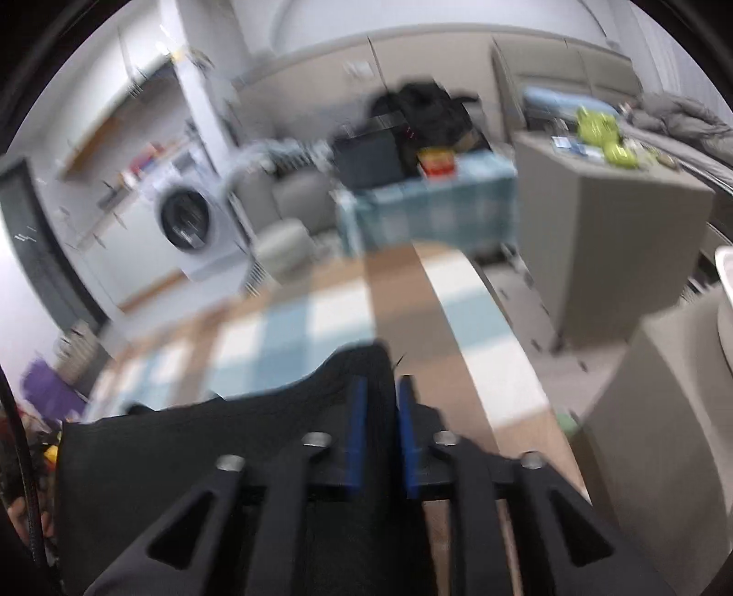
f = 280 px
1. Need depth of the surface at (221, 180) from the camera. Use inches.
Around 54.7 in
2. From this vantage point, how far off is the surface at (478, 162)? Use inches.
Around 37.9 in
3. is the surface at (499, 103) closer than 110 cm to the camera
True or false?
False
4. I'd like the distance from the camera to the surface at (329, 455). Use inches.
Around 3.0 in
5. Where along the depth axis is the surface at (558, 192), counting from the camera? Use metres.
Around 0.464 m
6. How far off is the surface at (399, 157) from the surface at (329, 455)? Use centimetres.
Around 99.8 cm
